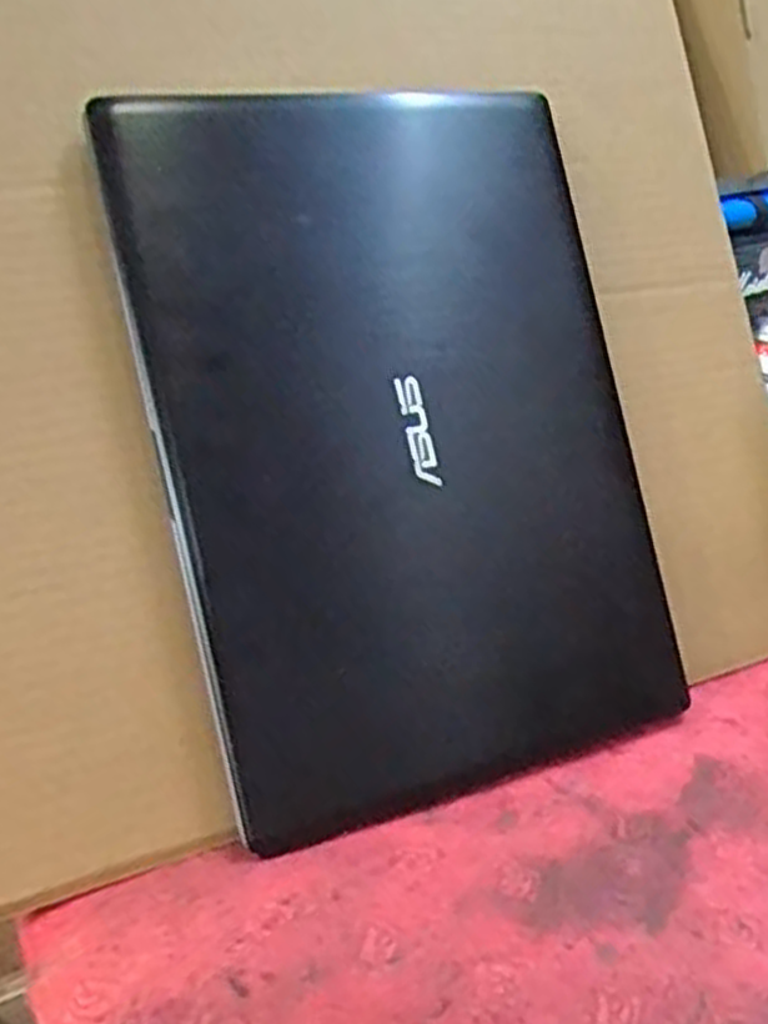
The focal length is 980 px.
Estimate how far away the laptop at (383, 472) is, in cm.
46.8
